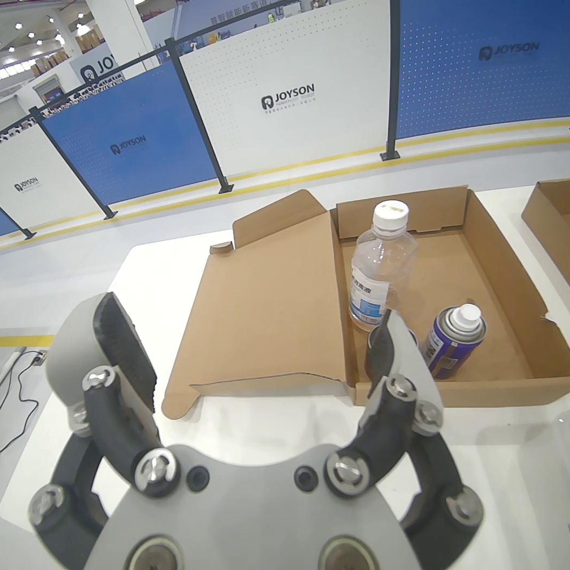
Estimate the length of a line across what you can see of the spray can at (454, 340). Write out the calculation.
Physical size ≈ 4.4 cm
Endpoints: (433, 323), (470, 354)
Size in the image = sqrt((470 - 433)^2 + (354 - 323)^2) = 48 px
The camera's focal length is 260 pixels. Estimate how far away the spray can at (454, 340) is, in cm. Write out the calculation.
Depth = focal length * physical size / size in the image = 260 * 4.4 / 48 = 23.8 cm
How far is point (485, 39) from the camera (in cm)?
141.9
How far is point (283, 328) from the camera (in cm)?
35.2
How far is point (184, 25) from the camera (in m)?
2.090
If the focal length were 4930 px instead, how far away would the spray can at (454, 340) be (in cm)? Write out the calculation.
Depth = focal length * physical size / size in the image = 4930 * 4.4 / 48 = 451.9 cm
